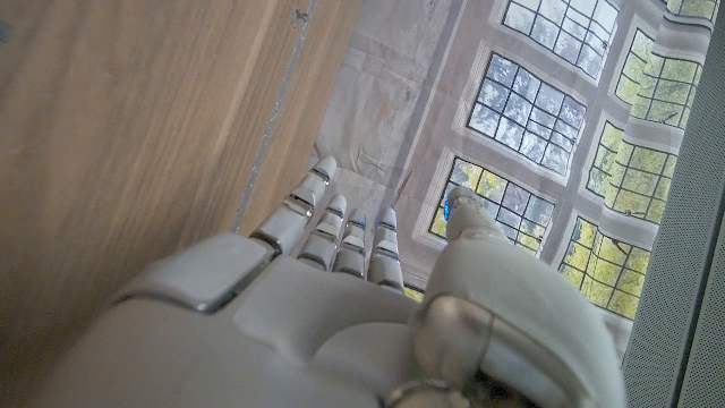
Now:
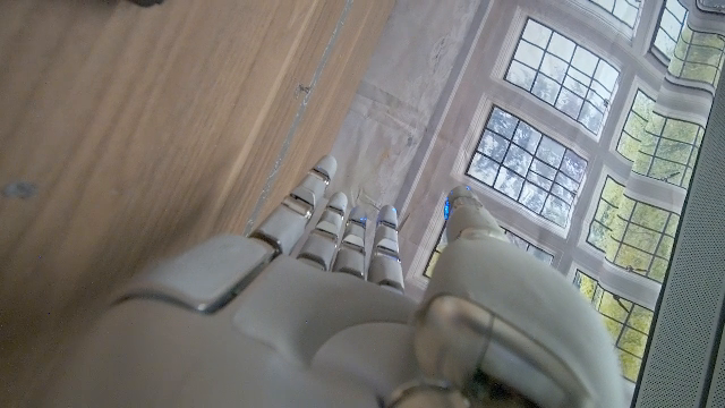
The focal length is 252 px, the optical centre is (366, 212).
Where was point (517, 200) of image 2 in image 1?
[517, 150]
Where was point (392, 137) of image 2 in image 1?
[389, 92]
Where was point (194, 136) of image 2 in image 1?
[192, 31]
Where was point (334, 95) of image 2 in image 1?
[329, 41]
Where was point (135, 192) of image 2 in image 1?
[134, 80]
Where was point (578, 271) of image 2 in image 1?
[578, 217]
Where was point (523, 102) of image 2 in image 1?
[523, 47]
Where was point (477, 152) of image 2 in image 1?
[477, 102]
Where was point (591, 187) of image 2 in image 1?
[590, 134]
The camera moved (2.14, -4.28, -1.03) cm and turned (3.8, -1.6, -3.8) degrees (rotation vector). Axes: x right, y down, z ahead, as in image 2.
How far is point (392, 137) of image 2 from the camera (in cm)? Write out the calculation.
Same point in image 1: (389, 92)
Lens distortion: small, but non-square pixels can throw off triangulation
Depth ≈ 56.0 cm
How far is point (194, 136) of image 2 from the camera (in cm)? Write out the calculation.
Same point in image 1: (192, 31)
Lens distortion: small, but non-square pixels can throw off triangulation
Depth ≈ 15.1 cm
